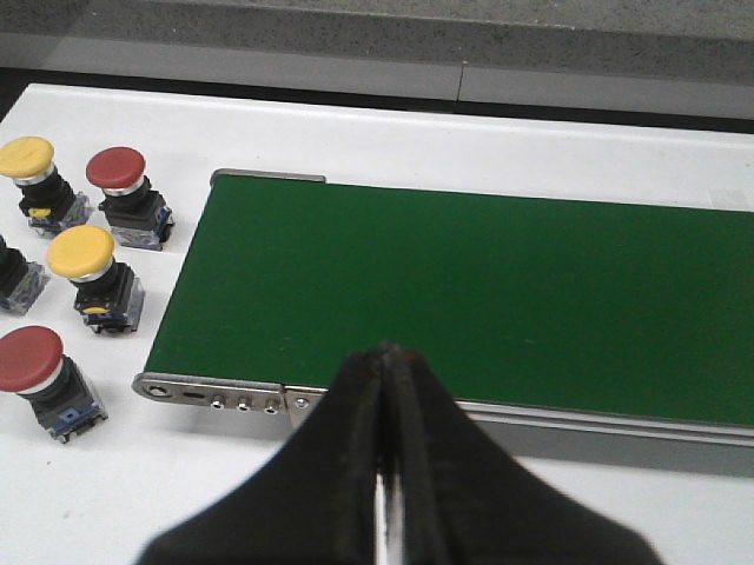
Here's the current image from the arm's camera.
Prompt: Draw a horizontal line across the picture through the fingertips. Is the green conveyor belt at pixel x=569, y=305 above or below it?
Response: Above.

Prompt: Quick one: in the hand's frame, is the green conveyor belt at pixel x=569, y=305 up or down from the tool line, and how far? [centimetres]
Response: Down: 7.2cm.

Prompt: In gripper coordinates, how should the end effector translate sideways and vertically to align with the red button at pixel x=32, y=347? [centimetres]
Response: Left: 18.0cm; down: 8.1cm.

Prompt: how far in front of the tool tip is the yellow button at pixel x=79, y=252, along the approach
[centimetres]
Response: 23.1cm.

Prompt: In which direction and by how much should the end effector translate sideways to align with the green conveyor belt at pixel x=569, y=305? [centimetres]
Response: Right: 11.4cm.

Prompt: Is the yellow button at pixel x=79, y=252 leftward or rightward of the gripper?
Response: Left.

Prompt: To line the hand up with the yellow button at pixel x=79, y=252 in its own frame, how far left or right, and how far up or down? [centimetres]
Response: Left: 17.3cm; down: 4.6cm.

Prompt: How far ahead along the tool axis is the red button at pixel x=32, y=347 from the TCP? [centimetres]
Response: 17.9cm.

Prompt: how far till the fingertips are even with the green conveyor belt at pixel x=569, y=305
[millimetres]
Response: 208mm.

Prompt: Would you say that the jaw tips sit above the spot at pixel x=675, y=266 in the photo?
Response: No.

